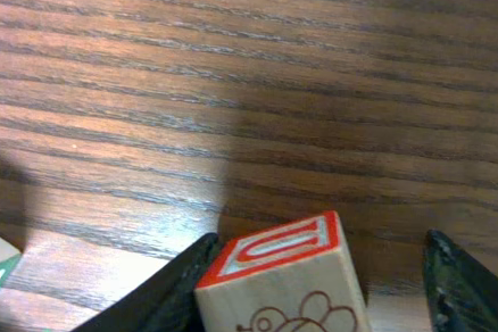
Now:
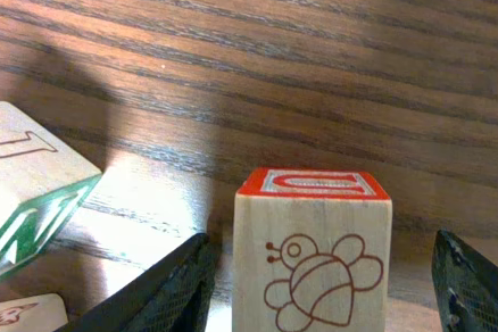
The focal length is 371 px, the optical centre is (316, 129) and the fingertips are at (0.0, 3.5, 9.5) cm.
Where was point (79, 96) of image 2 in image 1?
out of view
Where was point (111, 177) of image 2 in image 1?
[31, 256]
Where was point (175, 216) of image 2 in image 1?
[97, 291]
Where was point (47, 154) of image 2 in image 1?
out of view
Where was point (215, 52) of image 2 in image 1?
[122, 129]
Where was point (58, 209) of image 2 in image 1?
out of view
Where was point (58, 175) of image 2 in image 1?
out of view
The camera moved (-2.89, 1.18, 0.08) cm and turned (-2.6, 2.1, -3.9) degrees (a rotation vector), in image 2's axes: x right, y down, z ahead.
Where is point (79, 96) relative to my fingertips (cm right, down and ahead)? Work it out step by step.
In image 1: out of view, so can't triangulate
Depth by eye ≈ 9.5 cm
Right of the camera = (x - centre x) · depth / focal length = (79 - 316) · 9.5 / 371 = -6.1 cm
Down from the camera = (y - centre y) · depth / focal length = (96 - 129) · 9.5 / 371 = -0.8 cm
From the fingertips = (right, down, depth) - fingertips = (-6.1, -0.8, 9.5) - (0.0, 3.5, 9.5) = (-6.1, -4.3, 0.0) cm
Would closing now pinch that exact spot? no
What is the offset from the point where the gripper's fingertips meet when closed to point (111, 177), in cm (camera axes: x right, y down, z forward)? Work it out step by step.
In image 1: (31, 256)
Lens distortion: small
Corrected for the turn = (31, 256) rotated by (2.6, -2.1, 3.9) degrees = (5, 221)
Parallax in x = 5 - 111 = -106 px
Pixels from centre = 5 - 316 = -311 px
Depth = (focal length · move right - pixels from centre · move ahead) / parallax = (371 · (-2.89) - (-311) · 0.08) / (-106) = (-1072.19 - (-24.88)) / (-106) = -1047.31 / (-106) = 9.9 cm
Right of the camera = (x - centre x) · depth / focal length = (111 - 316) · 9.9 / 371 = -5.5 cm
Down from the camera = (y - centre y) · depth / focal length = (177 - 129) · 9.9 / 371 = 1.3 cm
From the fingertips = (right, down, depth) - fingertips = (-5.5, 1.3, 9.9) - (0.0, 3.5, 9.5) = (-5.5, -2.2, 0.4) cm
Would closing now pinch that exact spot? no
